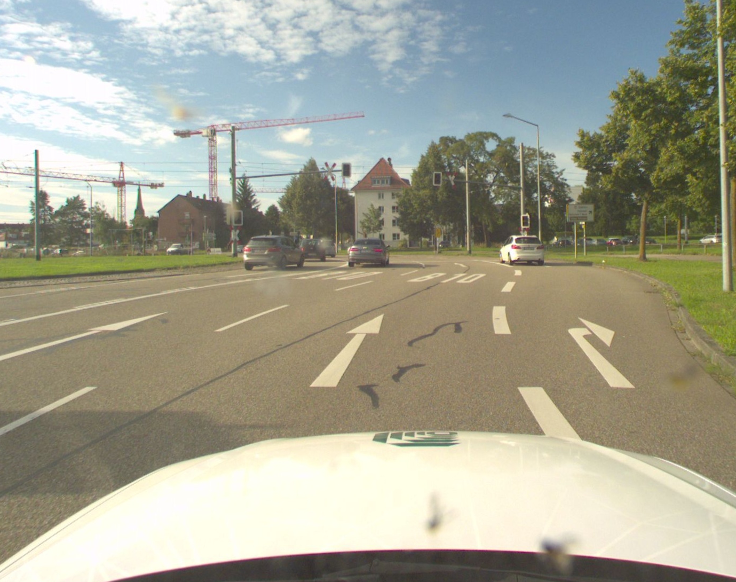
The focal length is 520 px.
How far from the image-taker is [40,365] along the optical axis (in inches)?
262

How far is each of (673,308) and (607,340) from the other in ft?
11.9

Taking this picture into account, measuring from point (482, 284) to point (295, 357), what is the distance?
10.3 meters

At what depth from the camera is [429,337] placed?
25.6 feet

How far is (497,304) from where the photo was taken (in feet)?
36.9

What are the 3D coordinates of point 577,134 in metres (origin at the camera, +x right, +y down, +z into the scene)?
(10.99, -8.05, 25.66)

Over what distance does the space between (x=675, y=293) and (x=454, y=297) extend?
5042 mm

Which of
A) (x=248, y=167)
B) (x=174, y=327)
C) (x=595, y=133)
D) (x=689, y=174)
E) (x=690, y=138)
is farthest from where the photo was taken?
(x=248, y=167)

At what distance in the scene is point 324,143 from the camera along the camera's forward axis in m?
34.5

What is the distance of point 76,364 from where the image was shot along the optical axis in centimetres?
675

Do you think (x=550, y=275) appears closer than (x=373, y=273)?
Yes

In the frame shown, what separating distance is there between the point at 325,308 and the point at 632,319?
597cm

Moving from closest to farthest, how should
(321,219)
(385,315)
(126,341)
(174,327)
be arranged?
(126,341)
(174,327)
(385,315)
(321,219)

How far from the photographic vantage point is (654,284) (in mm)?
14691

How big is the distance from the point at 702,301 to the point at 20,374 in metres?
11.3

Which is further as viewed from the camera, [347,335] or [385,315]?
[385,315]

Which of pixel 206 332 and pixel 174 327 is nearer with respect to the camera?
pixel 206 332

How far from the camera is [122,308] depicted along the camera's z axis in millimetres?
11836

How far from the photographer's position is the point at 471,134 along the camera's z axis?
56.7 meters

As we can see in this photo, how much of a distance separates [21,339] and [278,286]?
8.10 meters

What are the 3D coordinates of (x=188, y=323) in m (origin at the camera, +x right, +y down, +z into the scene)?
(-3.14, 0.54, 9.57)

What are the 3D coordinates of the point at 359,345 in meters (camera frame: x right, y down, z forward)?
(-0.08, 0.74, 7.41)

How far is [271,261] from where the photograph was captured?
2287cm
